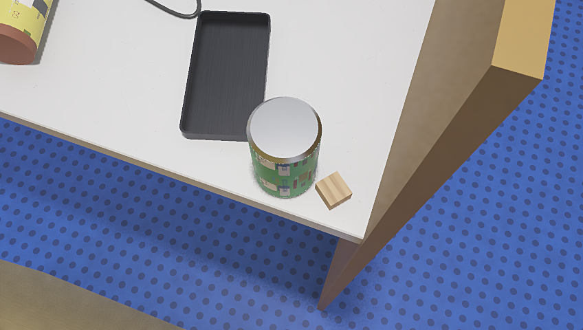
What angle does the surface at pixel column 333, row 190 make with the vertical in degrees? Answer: 90
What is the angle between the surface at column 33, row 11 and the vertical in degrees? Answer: 23
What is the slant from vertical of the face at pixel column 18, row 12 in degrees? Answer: 48
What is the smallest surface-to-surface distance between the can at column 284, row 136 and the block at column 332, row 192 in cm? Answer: 0.5
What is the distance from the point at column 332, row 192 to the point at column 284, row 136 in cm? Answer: 10.9
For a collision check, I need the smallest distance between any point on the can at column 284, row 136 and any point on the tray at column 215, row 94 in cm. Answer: 1.4
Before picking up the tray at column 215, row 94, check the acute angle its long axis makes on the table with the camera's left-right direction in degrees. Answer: 87
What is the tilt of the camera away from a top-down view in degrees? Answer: 23
